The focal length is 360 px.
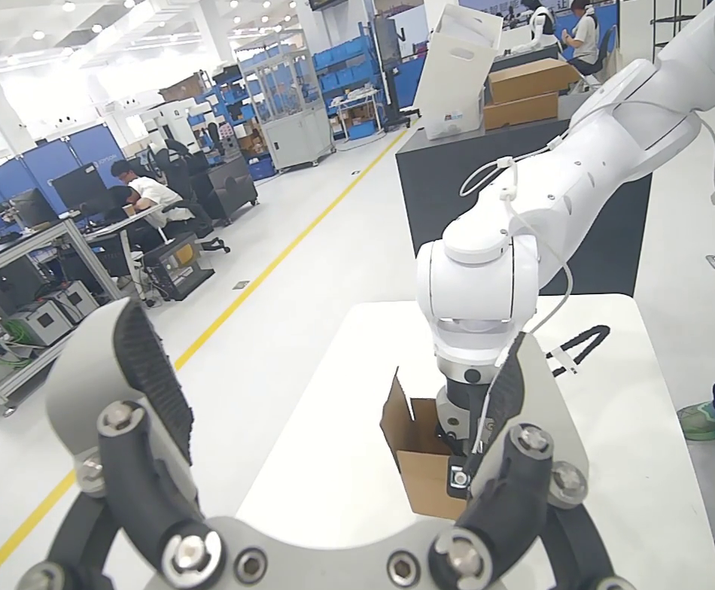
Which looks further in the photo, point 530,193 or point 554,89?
point 554,89

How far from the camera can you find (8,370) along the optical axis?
7.095 feet

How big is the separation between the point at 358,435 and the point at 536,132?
3.374ft

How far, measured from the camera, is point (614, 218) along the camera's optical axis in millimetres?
1168

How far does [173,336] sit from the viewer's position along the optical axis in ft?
7.982

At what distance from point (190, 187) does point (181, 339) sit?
1885mm

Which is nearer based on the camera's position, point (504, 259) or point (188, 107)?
point (504, 259)

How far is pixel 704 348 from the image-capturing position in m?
1.369

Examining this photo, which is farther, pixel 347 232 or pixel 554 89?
pixel 347 232

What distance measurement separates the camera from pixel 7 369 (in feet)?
7.095

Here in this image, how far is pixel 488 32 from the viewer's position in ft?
3.878

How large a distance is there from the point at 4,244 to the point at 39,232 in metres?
0.344

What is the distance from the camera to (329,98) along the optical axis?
6.312m

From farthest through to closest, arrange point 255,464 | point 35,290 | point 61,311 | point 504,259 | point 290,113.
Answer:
point 290,113 > point 35,290 > point 61,311 > point 255,464 > point 504,259

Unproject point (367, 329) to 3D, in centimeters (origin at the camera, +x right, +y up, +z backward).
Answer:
(2.4, -8.0, -84.6)

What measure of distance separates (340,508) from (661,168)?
3.361m

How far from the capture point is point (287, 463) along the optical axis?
0.587 metres

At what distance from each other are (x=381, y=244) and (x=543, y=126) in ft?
5.706

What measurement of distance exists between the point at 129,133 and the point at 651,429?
841.7 cm

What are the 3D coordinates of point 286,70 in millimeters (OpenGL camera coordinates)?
(-1103, 3496, -5627)

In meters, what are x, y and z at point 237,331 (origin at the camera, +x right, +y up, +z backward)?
(-0.779, -0.236, -2.282)

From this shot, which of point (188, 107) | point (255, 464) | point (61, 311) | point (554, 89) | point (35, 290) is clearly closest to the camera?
point (554, 89)

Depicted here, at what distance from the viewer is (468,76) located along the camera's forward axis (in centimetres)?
117.4
